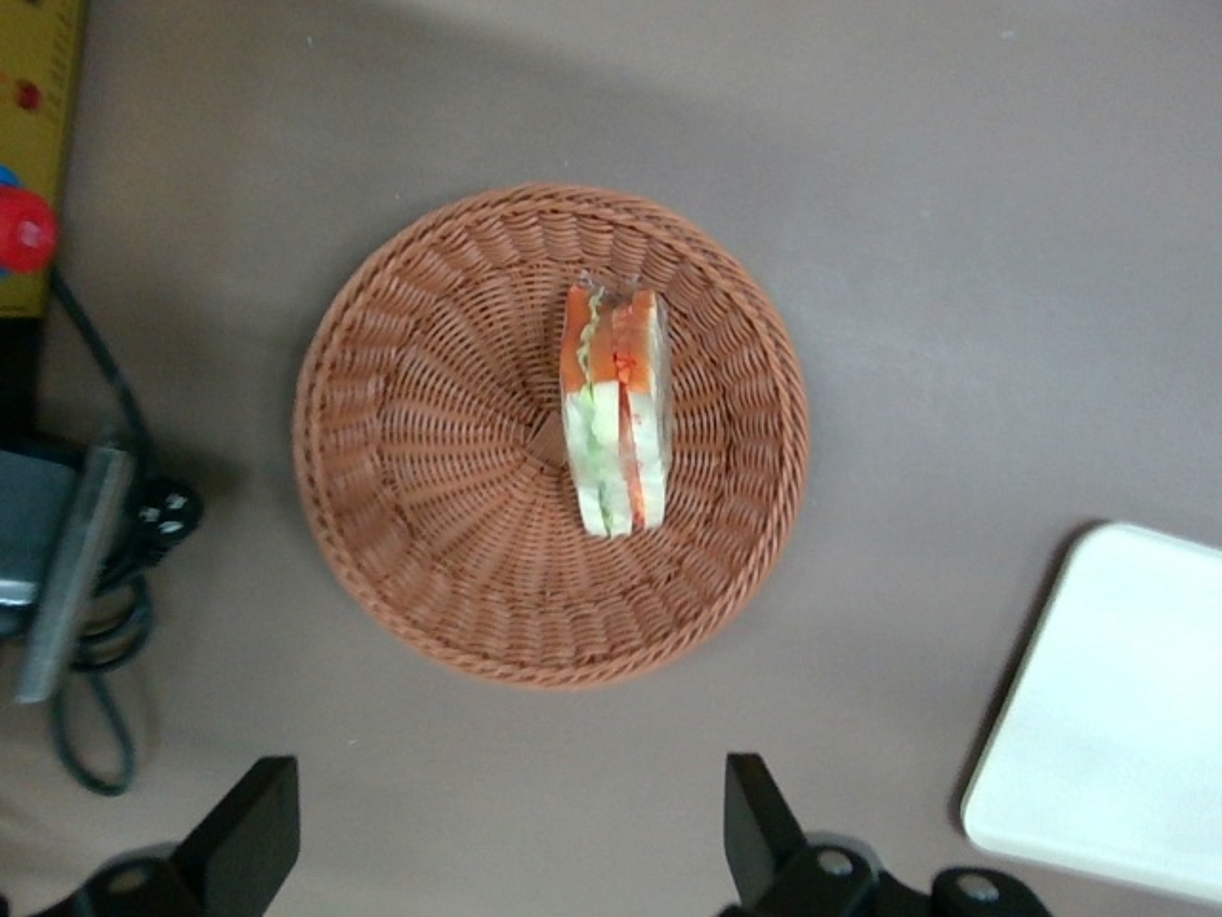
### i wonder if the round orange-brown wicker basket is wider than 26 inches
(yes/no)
no

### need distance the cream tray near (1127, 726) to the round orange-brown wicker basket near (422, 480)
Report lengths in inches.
21.1

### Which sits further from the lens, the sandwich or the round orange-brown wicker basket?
round orange-brown wicker basket

